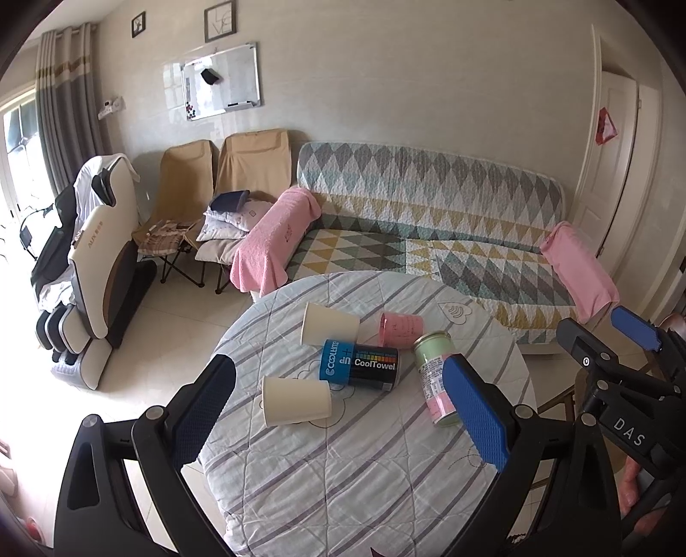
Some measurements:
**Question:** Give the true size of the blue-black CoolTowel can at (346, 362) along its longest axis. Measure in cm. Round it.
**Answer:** 10

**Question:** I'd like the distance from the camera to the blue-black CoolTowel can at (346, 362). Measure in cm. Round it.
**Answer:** 35

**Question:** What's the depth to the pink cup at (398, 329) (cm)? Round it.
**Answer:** 39

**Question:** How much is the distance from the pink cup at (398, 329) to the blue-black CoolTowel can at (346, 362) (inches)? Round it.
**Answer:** 4

